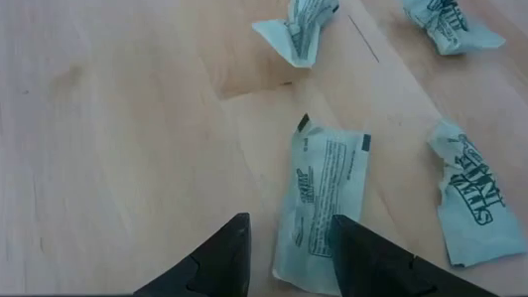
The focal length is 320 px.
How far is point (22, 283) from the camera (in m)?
0.098
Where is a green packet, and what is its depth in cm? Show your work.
Position in the image: (330, 150)
Endpoints: (309, 291), (333, 129)
Apparent span = sqrt((333 - 309)^2 + (291 - 129)^2) = 164 px
Physical span ≈ 6.1 cm
Distance from the camera = focal length * physical span / apparent span = 320 * 6.1 / 164 = 11.9 cm
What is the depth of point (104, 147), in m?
0.120
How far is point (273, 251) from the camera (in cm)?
10.9
